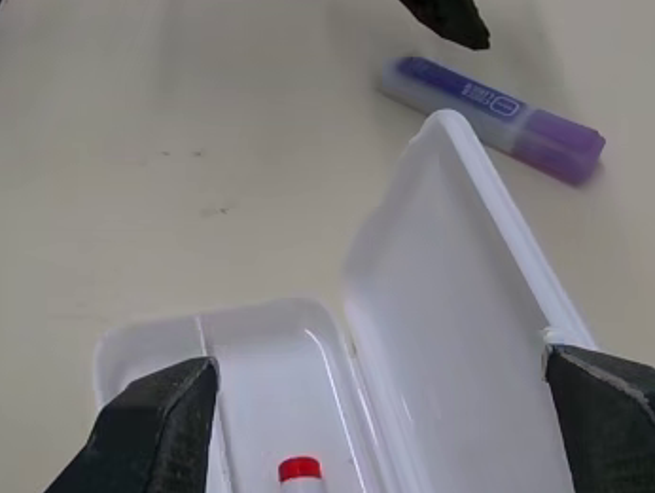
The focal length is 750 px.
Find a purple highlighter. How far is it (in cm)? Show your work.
Location: (542, 139)
Endpoints: (382, 72), (595, 162)
Size in the image = √((595 - 382)² + (162 - 72)²) = 231 px
Real size ≈ 10.6 cm
Distance = focal length × real size / size in the image = 750 × 10.6 / 231 = 34.4 cm
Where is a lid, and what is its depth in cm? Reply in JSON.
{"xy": [459, 304], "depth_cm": 20.3}
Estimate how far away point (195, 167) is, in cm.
33.7
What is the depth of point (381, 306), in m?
0.26
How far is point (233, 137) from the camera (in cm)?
34.8
